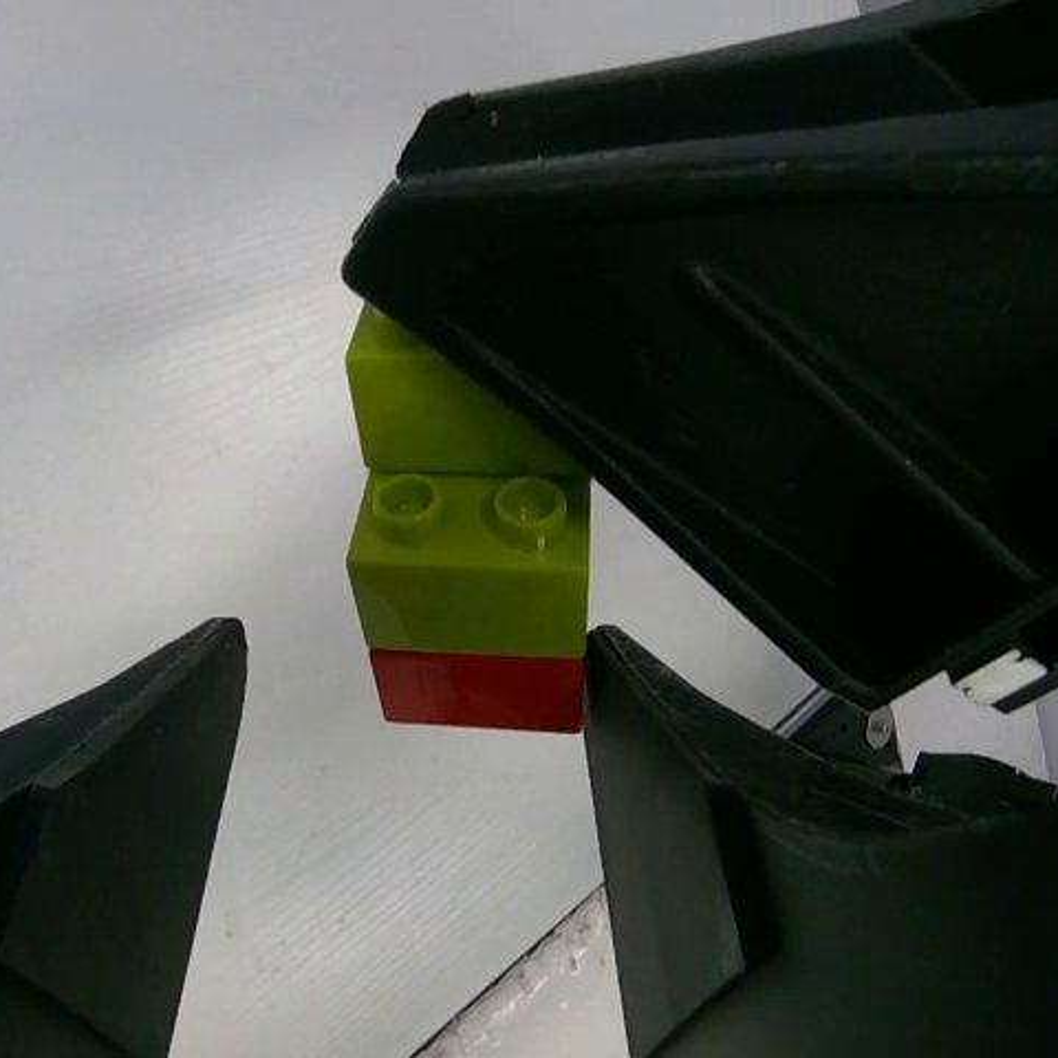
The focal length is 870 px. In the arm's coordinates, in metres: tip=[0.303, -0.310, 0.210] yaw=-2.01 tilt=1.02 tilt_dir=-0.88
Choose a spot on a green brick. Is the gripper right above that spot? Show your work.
Green brick: pixel (470, 563)
Spot straight below the gripper: (407, 640)
Offset right in the picture ≈ -0.014 m (measured in the arm's xy plane; from this camera angle, the point appears right of the landing spot)
Offset up in the picture ≈ 0.013 m
Picture right, in the arm's axes = (cos(yaw), sin(yaw)) = (cos(-2.01), sin(-2.01)) = (-0.425, -0.905)
Picture up, in the arm's axes = (-sin(yaw), cos(yaw)) = (0.905, -0.425)
Move = offset right · picture right + offset up · picture up = -0.014 · (-0.425, -0.905) + 0.013 · (0.905, -0.425) = (0.018, 0.007) m
Target = tip + move = (0.303, -0.310) + (0.018, 0.007) = (0.321, -0.303) m
Distance to move = √(0.018² + 0.007²) = 0.019 m
Lined up (within 0.02 m)? 0.019 < 0.02, so yes
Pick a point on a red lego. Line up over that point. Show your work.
Red lego: pixel (426, 688)
Spot straight below the gripper: (407, 640)
Offset right in the picture ≈ -0.007 m (measured in the arm's xy plane; from this camera angle, the point appears right of the landing spot)
Offset up in the picture ≈ -0.007 m
Picture right, in the arm's axes = (cos(yaw), sin(yaw)) = (cos(-2.01), sin(-2.01)) = (-0.425, -0.905)
Picture up, in the arm's axes = (-sin(yaw), cos(yaw)) = (0.905, -0.425)
Move = offset right · picture right + offset up · picture up = -0.007 · (-0.425, -0.905) + (-0.007) · (0.905, -0.425) = (-0.003, 0.009) m
Target = tip + move = (0.303, -0.310) + (-0.003, 0.009) = (0.300, -0.301) m
Distance to move = √((-0.003)² + 0.009²) = 0.009 m
Lined up already (within 0.02 m)? 0.009 < 0.02, so yes
